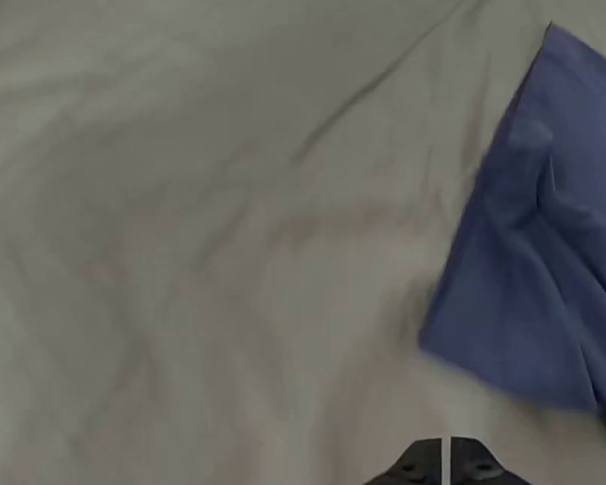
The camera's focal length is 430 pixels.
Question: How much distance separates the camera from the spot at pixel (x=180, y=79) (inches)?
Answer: Depth: 9.3in.

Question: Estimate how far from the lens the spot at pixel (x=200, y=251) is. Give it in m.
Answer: I'd say 0.194m.

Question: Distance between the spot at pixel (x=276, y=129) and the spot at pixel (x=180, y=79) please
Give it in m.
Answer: About 0.068m apart.

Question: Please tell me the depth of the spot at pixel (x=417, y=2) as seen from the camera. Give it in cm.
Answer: It's roughly 30.0cm from the lens.

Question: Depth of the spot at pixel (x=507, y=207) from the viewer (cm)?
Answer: Roughly 22.4cm from the viewpoint.

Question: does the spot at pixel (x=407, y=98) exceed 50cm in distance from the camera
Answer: No

